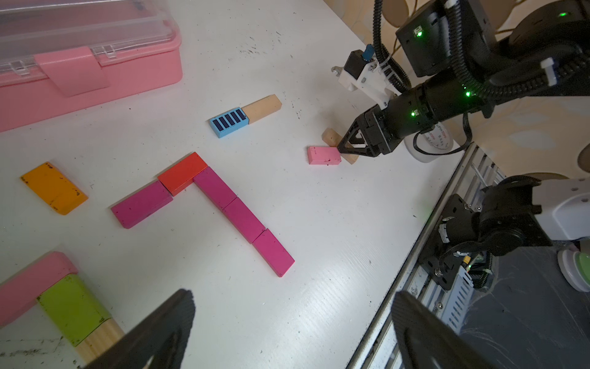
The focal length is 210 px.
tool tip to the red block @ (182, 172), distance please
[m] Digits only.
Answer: 0.253
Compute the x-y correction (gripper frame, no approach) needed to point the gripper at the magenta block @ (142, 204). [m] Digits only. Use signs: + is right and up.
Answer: -0.191, -0.051
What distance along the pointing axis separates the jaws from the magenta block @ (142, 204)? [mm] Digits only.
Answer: 157
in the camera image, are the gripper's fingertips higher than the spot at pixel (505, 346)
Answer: yes
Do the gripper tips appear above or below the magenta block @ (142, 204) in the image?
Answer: below
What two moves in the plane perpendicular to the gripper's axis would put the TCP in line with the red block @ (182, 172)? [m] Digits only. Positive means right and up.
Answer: -0.155, -0.028
